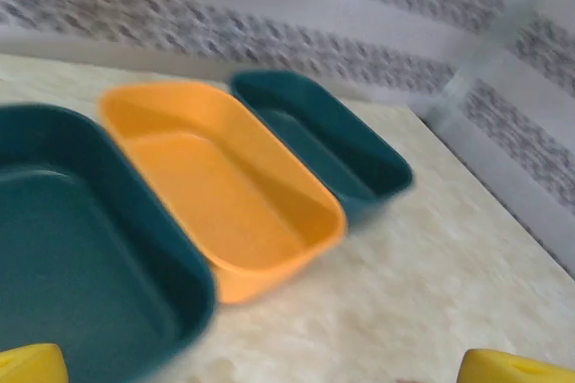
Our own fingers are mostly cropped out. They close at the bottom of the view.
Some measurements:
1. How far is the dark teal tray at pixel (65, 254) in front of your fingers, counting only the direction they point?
19.9 cm
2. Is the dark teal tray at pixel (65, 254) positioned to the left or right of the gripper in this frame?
left
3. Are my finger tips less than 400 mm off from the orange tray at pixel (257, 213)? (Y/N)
Y
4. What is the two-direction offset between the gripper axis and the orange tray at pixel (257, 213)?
left: 0.4 cm, down: 10.7 cm
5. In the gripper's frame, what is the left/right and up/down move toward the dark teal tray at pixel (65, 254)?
left: 15.5 cm, down: 8.8 cm
